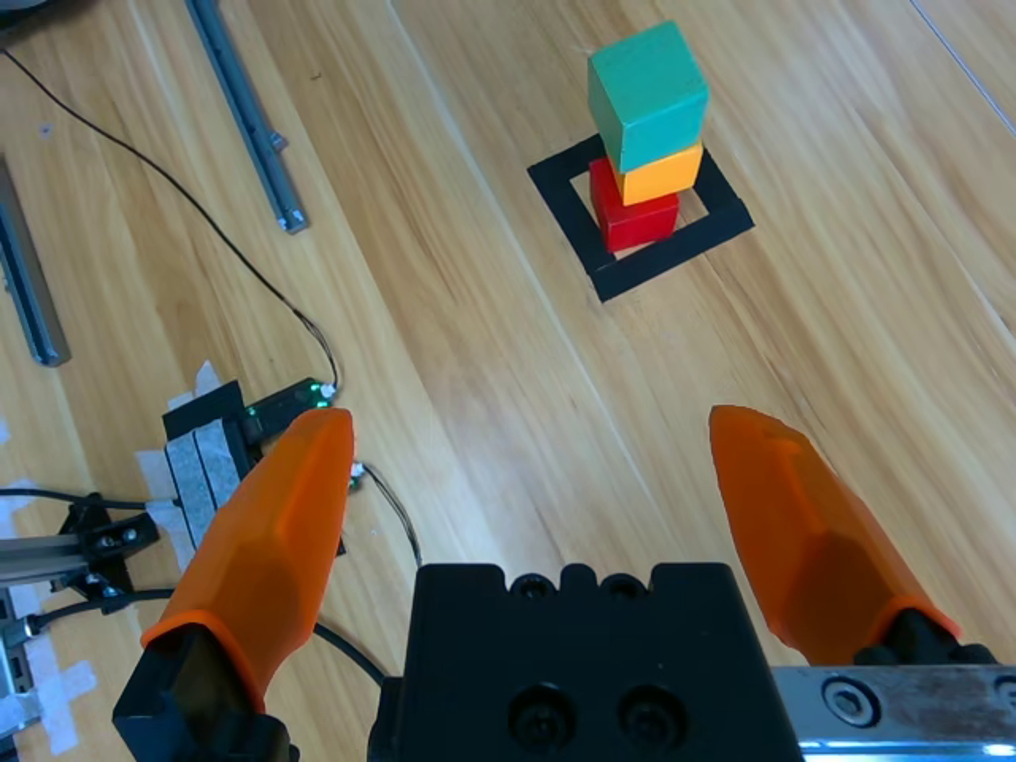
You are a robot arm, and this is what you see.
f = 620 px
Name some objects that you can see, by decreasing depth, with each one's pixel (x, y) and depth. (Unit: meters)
1. black electronic device: [265, 419]; 0.378 m
2. black square frame: [727, 216]; 0.374 m
3. red cube: [623, 227]; 0.350 m
4. orange cube: [678, 172]; 0.317 m
5. green cube: [650, 96]; 0.268 m

